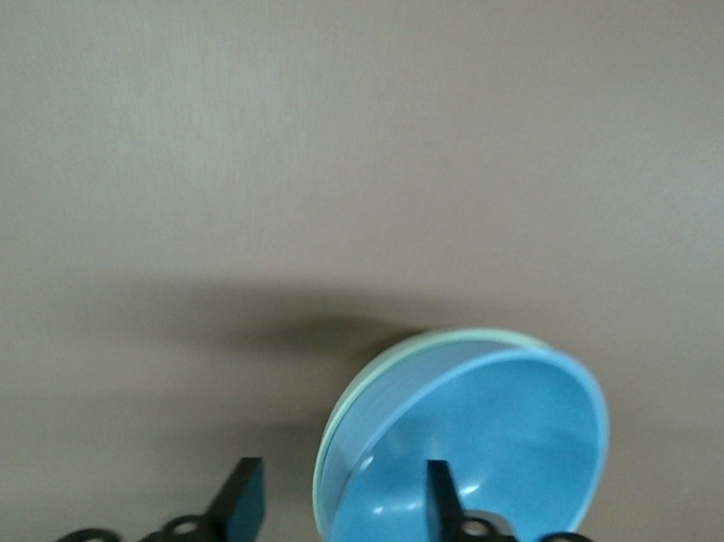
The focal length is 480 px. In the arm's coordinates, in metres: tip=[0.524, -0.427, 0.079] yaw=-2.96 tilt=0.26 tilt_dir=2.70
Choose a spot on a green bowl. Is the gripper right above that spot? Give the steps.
Green bowl: pixel (362, 380)
Spot straight below the gripper: (337, 460)
Gap right in the picture ≈ 0.017 m
Gap up in the picture ≈ 0.015 m
Picture right, in the arm's axes = (cos(yaw), sin(yaw)) = (cos(-2.96), sin(-2.96)) = (-0.984, -0.181)
Picture up, in the arm's axes = (-sin(yaw), cos(yaw)) = (0.181, -0.984)
Move = gap right × picture right + gap up × picture up = 0.017 × (-0.984, -0.181) + 0.015 × (0.181, -0.984) = (-0.014, -0.018) m
Goal = tip + move = (0.524, -0.427) + (-0.014, -0.018) = (0.510, -0.445) m
Distance to move = √((-0.014)² + (-0.018)²) = 0.023 m
Lined up (within 0.02 m)? 0.023 ≥ 0.02, so no
